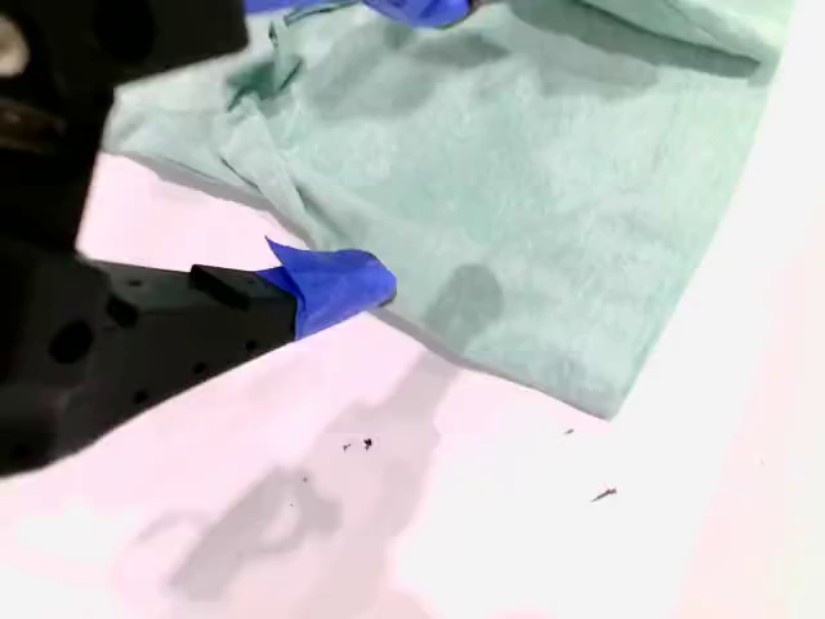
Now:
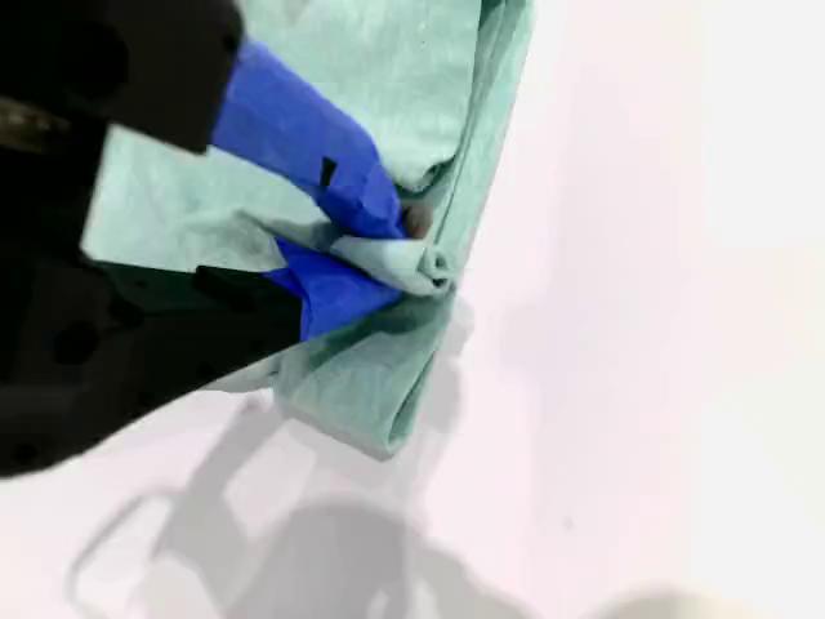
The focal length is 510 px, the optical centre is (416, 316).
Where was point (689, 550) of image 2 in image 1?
out of view
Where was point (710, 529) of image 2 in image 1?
out of view
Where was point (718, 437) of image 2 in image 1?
out of view
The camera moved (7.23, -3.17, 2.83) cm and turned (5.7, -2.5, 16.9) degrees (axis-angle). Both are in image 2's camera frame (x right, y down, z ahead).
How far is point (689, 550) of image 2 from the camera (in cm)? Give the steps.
In image 1: out of view, so can't triangulate
Depth by eye ~ 7.0 cm
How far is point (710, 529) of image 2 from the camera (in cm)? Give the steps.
In image 1: out of view, so can't triangulate
Depth by eye ~ 7.0 cm
